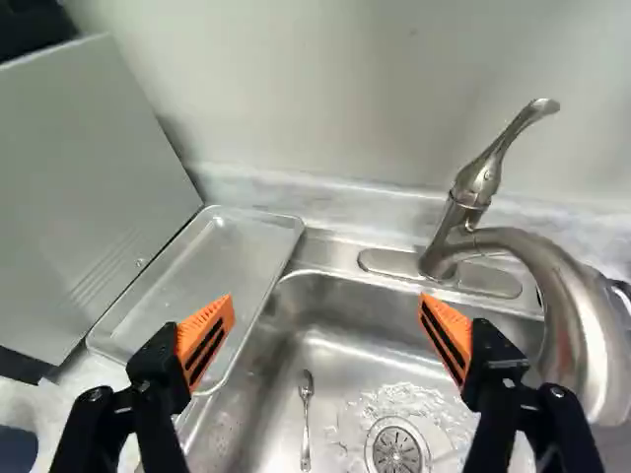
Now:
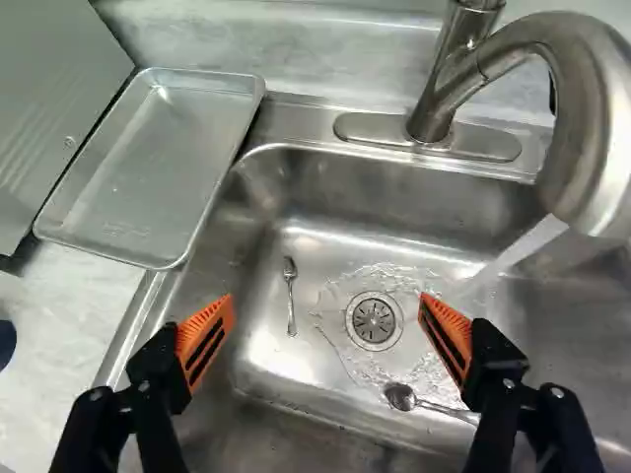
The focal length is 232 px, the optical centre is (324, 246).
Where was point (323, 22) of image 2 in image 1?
[353, 189]
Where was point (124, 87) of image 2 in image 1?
[193, 217]
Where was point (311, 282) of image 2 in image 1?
[328, 400]
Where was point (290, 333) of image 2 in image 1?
[304, 467]
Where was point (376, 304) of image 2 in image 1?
[398, 433]
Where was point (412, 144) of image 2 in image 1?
[425, 279]
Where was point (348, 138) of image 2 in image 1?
[370, 270]
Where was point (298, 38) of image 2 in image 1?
[332, 197]
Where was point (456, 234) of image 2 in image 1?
hidden
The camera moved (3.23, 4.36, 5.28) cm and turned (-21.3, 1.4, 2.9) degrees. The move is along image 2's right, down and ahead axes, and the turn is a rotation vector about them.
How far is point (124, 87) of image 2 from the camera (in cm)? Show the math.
In image 1: (193, 217)
Lens distortion: too large to triangulate
Estimated depth ≈ 35.6 cm
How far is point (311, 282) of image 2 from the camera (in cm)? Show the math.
In image 1: (328, 400)
Lens distortion: small
With the camera's turn undone = (328, 400) rotated by (21.3, -1.4, -2.9) degrees = (327, 296)
Shift in x = 327 − 311 = 16 px
Pixels from centre = 327 − 324 = 3 px
Depth = (focal length × move right − pixels from centre × move ahead) ÷ shift = (232 × 3.23 − 3 × 5.28) ÷ 16 = (749.36 − 15.84) ÷ 16 = 733.52 ÷ 16 = 45.8 cm
